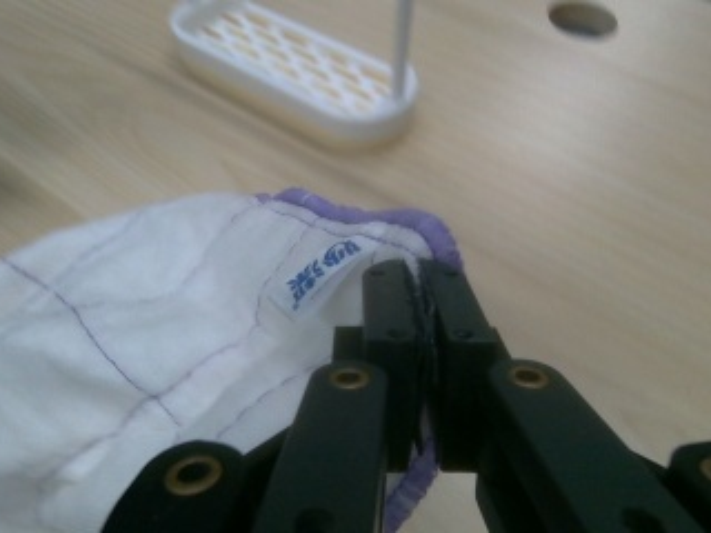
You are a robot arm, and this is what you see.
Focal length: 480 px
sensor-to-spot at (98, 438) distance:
156 mm.
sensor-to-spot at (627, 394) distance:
202 mm.
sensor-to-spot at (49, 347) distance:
179 mm.
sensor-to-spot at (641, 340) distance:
215 mm.
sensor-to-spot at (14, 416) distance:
163 mm.
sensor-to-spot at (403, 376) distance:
77 mm.
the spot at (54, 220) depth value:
251 mm.
